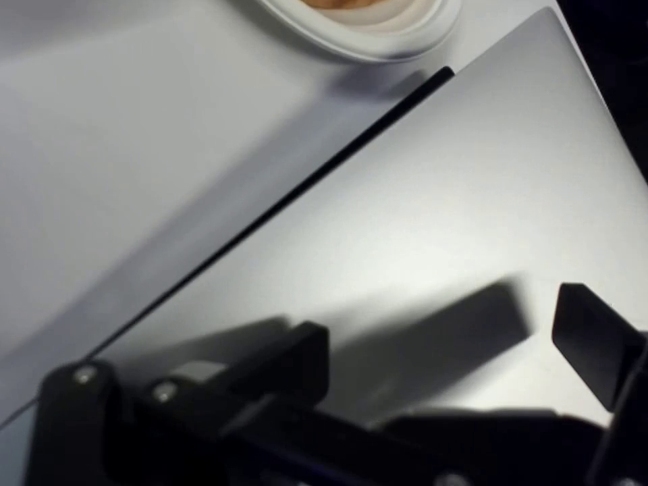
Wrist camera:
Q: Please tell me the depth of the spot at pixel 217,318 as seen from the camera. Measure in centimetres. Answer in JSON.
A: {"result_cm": 13.3}
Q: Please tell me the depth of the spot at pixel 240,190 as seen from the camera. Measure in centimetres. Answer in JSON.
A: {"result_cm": 17.0}
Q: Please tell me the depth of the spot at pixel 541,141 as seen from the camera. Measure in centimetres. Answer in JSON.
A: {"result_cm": 17.0}
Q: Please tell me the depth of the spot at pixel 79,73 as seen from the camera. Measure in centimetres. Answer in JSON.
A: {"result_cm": 14.8}
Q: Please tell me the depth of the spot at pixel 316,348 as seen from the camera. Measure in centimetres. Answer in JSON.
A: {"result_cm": 13.0}
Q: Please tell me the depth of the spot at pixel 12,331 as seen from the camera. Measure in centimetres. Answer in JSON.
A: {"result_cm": 12.9}
